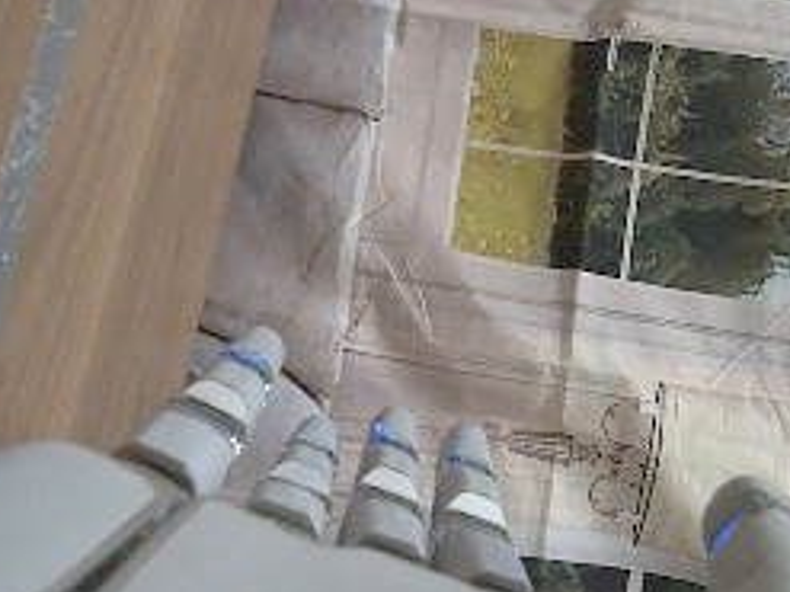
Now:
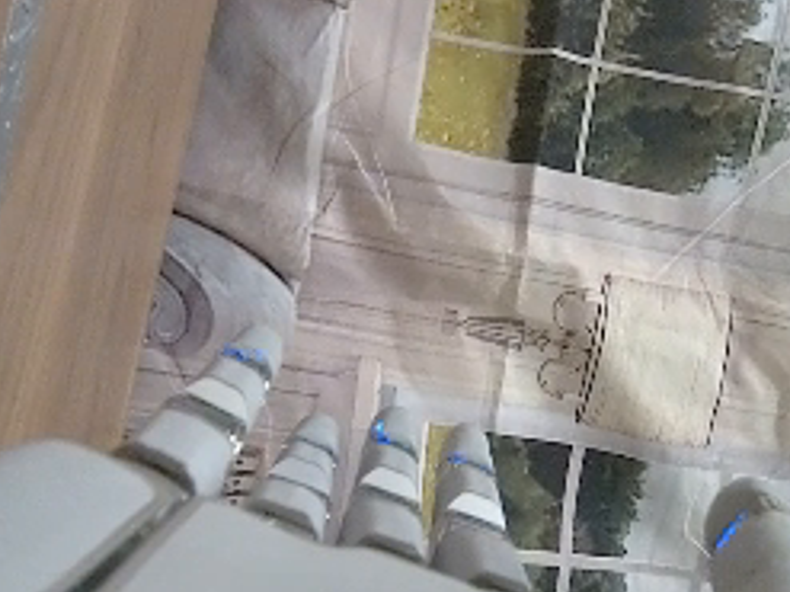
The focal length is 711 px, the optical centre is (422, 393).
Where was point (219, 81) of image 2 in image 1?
[248, 196]
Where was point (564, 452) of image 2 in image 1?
[621, 578]
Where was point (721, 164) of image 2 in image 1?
[778, 264]
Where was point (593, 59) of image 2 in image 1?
[635, 161]
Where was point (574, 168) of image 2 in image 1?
[619, 272]
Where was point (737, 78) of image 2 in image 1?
[789, 175]
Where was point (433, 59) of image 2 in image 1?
[468, 167]
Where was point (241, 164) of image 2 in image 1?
[270, 279]
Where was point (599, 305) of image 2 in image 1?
[654, 416]
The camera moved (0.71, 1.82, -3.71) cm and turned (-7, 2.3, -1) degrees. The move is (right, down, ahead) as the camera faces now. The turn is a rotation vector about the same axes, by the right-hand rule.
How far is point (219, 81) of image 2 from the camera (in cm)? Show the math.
Same point in image 1: (248, 196)
Lens distortion: small, but non-square pixels can throw off triangulation
Depth by eye ≈ 50.1 cm
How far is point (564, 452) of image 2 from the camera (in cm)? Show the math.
Same point in image 1: (621, 578)
Lens distortion: small, but non-square pixels can throw off triangulation
Depth by eye ≈ 55.9 cm
